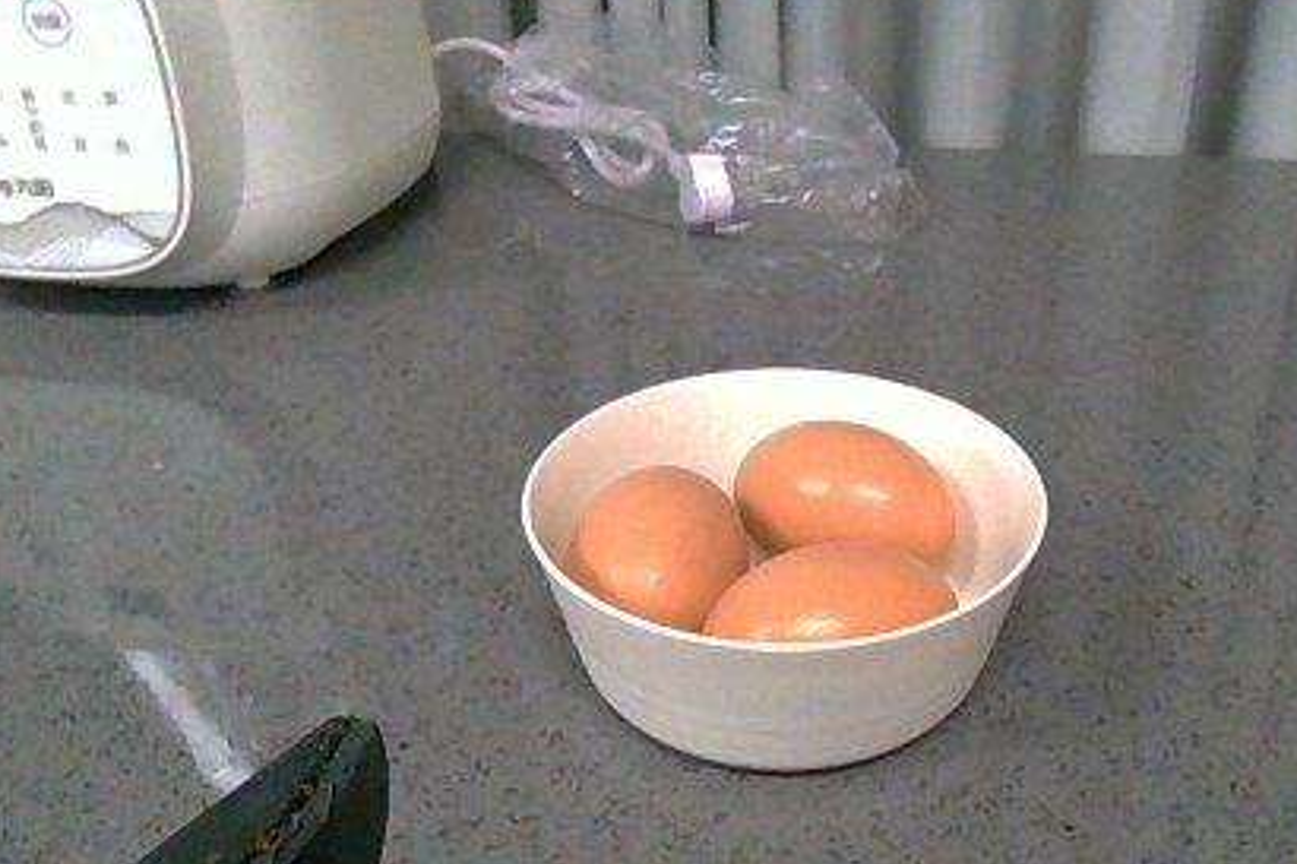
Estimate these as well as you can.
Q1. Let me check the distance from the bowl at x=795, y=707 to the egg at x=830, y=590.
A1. It comes to 2.5 centimeters.

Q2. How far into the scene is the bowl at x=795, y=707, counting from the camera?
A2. Estimated at 24.8 centimeters.

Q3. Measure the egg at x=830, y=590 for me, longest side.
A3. I'd guess 4.7 centimeters.

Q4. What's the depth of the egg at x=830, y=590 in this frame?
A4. 25.6 centimeters, roughly.

